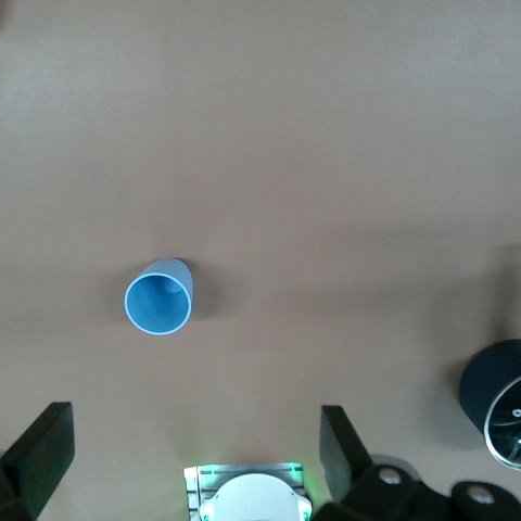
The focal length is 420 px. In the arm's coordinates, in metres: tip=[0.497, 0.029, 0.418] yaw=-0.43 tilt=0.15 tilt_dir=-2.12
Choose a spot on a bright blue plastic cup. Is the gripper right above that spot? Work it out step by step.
Bright blue plastic cup: pixel (159, 295)
Going straight down, the gripper lands at: (222, 223)
Error right in the picture ≈ -0.088 m
Error up in the picture ≈ -0.095 m
Picture right, in the arm's axes = (cos(yaw), sin(yaw)) = (cos(-0.43), sin(-0.43)) = (0.909, -0.417)
Picture up, in the arm's axes = (-sin(yaw), cos(yaw)) = (0.417, 0.909)
Move = error right · picture right + error up · picture up = -0.088 · (0.909, -0.417) + (-0.095) · (0.417, 0.909) = (-0.120, -0.050) m
Goal = tip + move = (0.497, 0.029) + (-0.120, -0.050) = (0.377, -0.021) m
Distance to move = √((-0.120)² + (-0.050)²) = 0.130 m
Lined up (within 0.02 m)? 0.130 ≥ 0.02, so no
